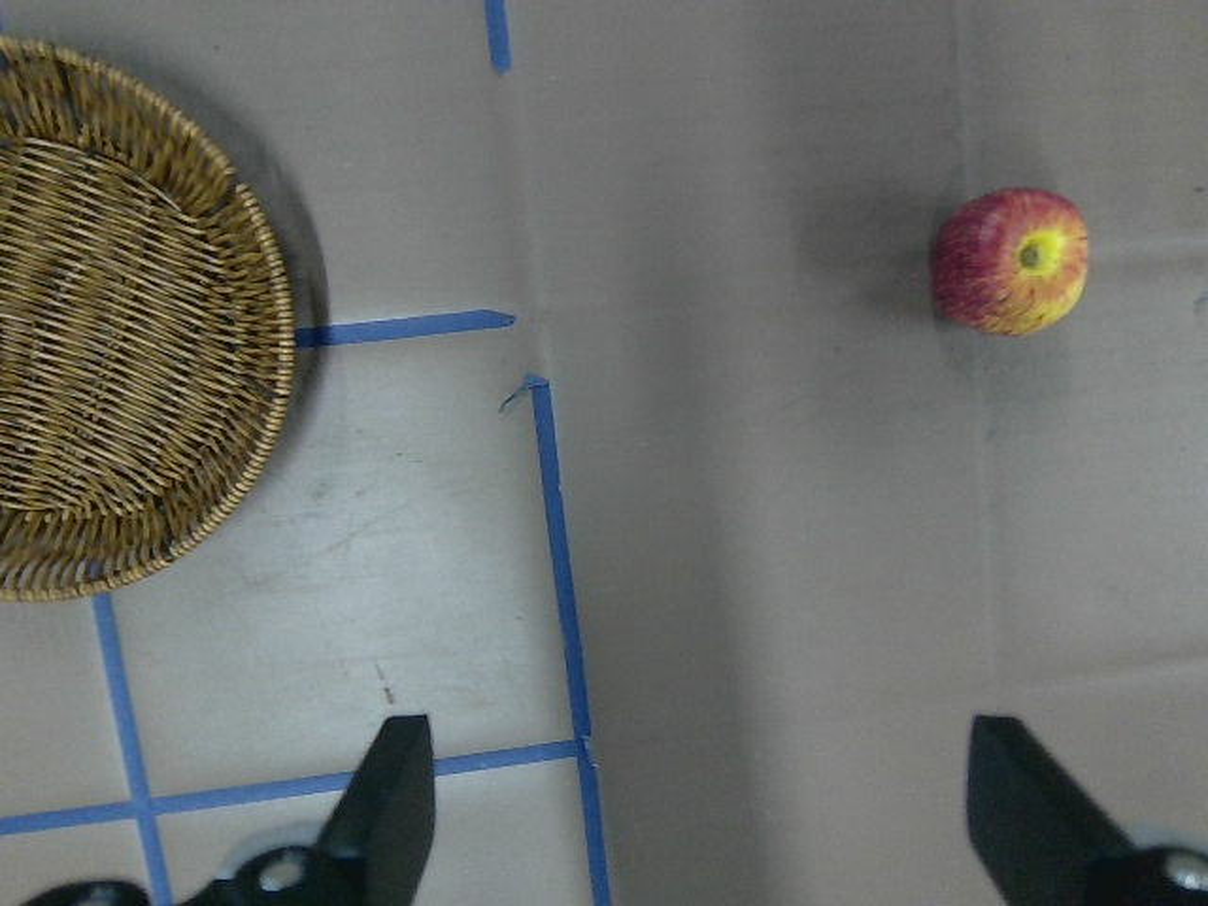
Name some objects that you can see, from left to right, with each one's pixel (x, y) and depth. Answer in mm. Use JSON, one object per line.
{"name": "brown wicker basket", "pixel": [148, 338], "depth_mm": 425}
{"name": "red apple", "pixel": [1010, 261], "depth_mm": 414}

